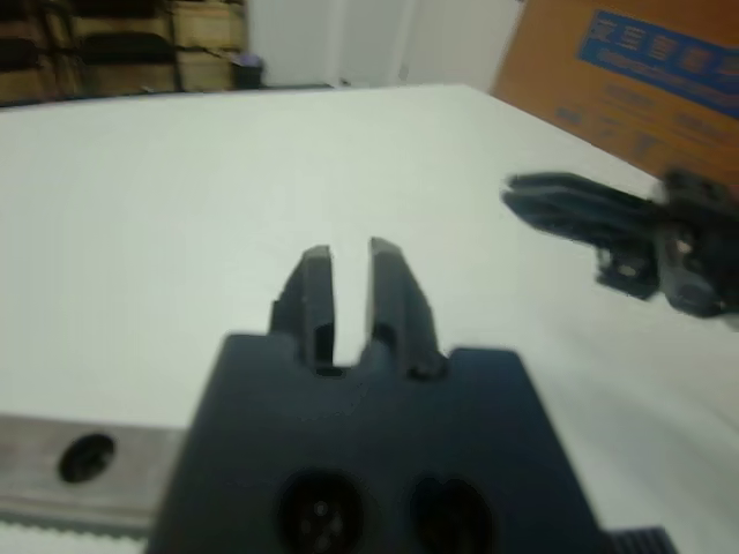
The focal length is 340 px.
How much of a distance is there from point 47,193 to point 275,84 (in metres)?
2.350

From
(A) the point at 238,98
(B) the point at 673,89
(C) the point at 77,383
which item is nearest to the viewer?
(C) the point at 77,383

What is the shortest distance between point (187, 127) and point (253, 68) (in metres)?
2.013

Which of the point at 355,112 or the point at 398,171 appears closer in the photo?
the point at 398,171

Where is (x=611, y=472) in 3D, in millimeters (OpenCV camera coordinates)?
(160, 118, 204)

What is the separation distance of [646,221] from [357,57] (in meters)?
2.472

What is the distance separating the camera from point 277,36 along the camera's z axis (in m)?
2.140

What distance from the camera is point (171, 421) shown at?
7.72 inches

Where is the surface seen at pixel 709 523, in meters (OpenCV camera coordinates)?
(0.210, 0.143, 0.183)

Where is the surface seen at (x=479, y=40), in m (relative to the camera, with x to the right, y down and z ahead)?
(0.668, -1.218, 1.735)

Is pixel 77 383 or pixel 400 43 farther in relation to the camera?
pixel 400 43

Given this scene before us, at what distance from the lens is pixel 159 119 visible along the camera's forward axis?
481mm

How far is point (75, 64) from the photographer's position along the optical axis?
1648 mm

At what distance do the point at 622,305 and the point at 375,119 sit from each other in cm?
46.0

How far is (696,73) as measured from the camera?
709 mm

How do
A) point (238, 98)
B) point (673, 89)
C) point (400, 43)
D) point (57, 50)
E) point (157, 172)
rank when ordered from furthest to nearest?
point (400, 43), point (57, 50), point (673, 89), point (238, 98), point (157, 172)

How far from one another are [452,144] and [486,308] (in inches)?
14.49

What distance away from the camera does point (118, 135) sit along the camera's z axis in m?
0.432

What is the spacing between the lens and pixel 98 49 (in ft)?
5.202

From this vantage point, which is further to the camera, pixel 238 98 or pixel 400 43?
pixel 400 43

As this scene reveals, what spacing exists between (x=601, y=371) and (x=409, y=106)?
58.5cm

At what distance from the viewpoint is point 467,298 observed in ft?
1.016

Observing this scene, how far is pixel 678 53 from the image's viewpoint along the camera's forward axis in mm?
727
